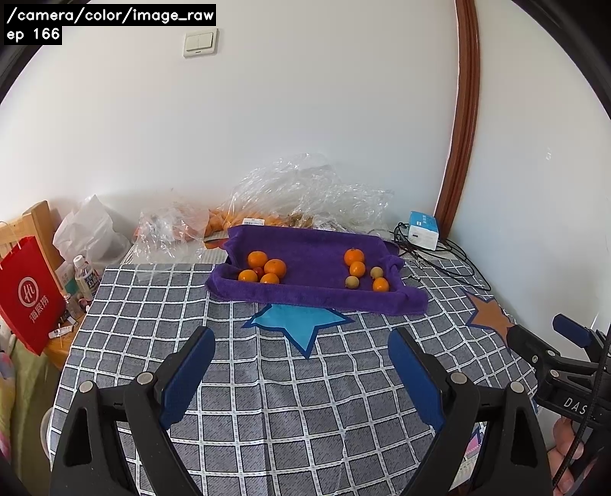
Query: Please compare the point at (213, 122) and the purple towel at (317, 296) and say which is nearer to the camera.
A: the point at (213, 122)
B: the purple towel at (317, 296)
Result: B
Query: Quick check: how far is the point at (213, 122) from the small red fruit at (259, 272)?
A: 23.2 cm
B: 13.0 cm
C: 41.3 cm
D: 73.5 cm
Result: C
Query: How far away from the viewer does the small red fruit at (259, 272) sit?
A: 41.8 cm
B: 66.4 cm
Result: A
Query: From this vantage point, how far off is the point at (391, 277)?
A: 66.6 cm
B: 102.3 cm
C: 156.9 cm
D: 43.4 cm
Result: D
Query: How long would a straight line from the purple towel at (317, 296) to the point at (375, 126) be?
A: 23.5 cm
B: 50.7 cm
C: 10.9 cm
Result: B
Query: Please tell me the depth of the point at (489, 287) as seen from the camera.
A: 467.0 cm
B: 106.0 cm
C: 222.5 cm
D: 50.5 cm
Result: D
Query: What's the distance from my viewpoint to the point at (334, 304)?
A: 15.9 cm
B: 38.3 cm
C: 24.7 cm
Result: B
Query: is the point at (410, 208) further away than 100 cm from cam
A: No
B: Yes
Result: A
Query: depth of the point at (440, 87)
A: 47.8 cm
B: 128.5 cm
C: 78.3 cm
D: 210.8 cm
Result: A
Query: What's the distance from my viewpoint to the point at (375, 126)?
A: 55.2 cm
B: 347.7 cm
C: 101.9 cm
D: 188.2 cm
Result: A
